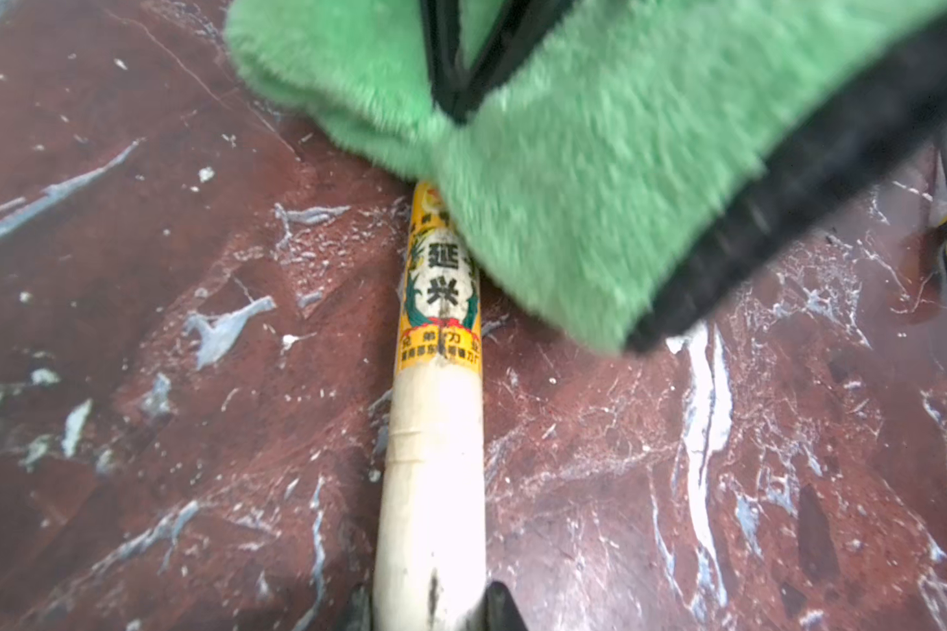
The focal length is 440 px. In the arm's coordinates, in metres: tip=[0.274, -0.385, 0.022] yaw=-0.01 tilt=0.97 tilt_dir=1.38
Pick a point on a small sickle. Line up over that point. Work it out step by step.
Small sickle: pixel (430, 505)
Going straight down, the gripper lands at: (428, 600)
Error right in the picture ≈ -0.003 m
Error up in the picture ≈ 0.017 m
Picture right, in the arm's axes = (cos(yaw), sin(yaw)) = (cos(-0.01), sin(-0.01)) = (1.000, -0.010)
Picture up, in the arm's axes = (-sin(yaw), cos(yaw)) = (0.010, 1.000)
Move = error right · picture right + error up · picture up = -0.003 · (1.000, -0.010) + 0.017 · (0.010, 1.000) = (-0.003, 0.017) m
New position = tip + move = (0.274, -0.385) + (-0.003, 0.017) = (0.271, -0.368) m
Distance to move = √((-0.003)² + 0.017²) = 0.017 m
Lined up to begin with (within 0.02 m)? 0.017 < 0.02, so yes
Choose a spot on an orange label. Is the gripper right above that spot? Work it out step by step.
Orange label: pixel (439, 290)
Going straight down, the gripper lands at: (428, 600)
Error right in the picture ≈ -0.001 m
Error up in the picture ≈ 0.066 m
Picture right, in the arm's axes = (cos(yaw), sin(yaw)) = (cos(-0.01), sin(-0.01)) = (1.000, -0.010)
Picture up, in the arm's axes = (-sin(yaw), cos(yaw)) = (0.010, 1.000)
Move = error right · picture right + error up · picture up = -0.001 · (1.000, -0.010) + 0.066 · (0.010, 1.000) = (0.000, 0.066) m
New position = tip + move = (0.274, -0.385) + (0.000, 0.066) = (0.274, -0.319) m
Distance to move = √(0.000² + 0.066²) = 0.066 m
Lined up (within 0.02 m)? 0.066 ≥ 0.02, so no
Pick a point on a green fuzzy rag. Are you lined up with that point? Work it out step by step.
Green fuzzy rag: pixel (581, 168)
Going straight down, the gripper lands at: (428, 600)
Error right in the picture ≈ 0.019 m
Error up in the picture ≈ 0.074 m
Picture right, in the arm's axes = (cos(yaw), sin(yaw)) = (cos(-0.01), sin(-0.01)) = (1.000, -0.010)
Picture up, in the arm's axes = (-sin(yaw), cos(yaw)) = (0.010, 1.000)
Move = error right · picture right + error up · picture up = 0.019 · (1.000, -0.010) + 0.074 · (0.010, 1.000) = (0.020, 0.074) m
New position = tip + move = (0.274, -0.385) + (0.020, 0.074) = (0.294, -0.311) m
Distance to move = √(0.020² + 0.074²) = 0.077 m
Lined up (within 0.02 m)? 0.077 ≥ 0.02, so no
